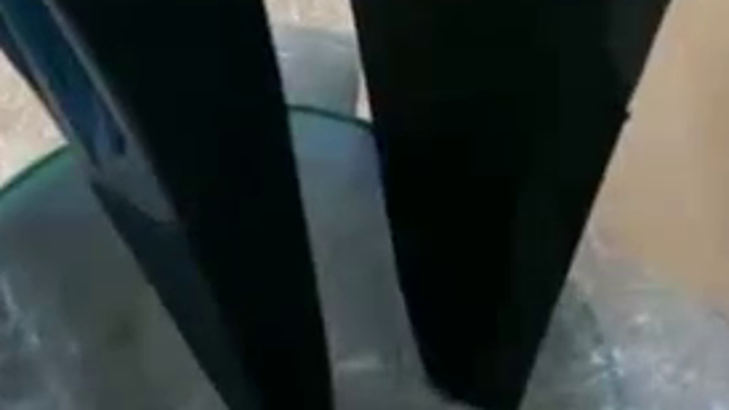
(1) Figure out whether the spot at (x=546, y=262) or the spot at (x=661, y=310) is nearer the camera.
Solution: The spot at (x=546, y=262)
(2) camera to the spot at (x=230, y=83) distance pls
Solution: Approximately 8 cm
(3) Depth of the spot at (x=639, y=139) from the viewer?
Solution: Approximately 25 cm
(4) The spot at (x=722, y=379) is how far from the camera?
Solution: Approximately 22 cm
